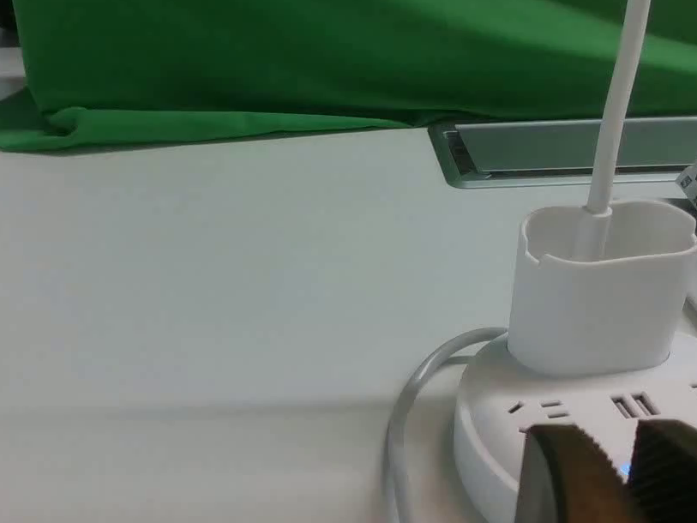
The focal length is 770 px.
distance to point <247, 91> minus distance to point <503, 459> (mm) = 316
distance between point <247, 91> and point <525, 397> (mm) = 374
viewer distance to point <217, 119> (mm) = 594
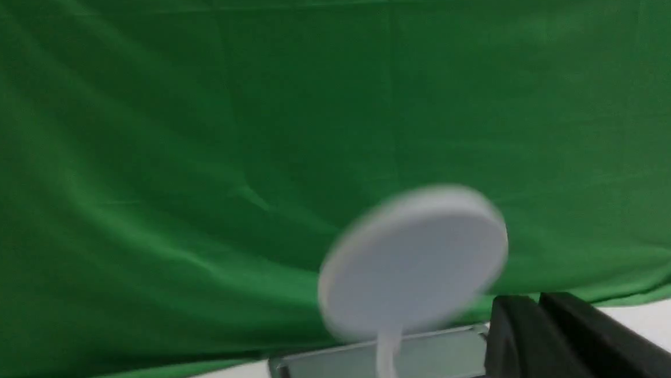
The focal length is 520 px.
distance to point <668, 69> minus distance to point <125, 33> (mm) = 141
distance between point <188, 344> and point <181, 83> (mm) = 289
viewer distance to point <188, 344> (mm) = 585
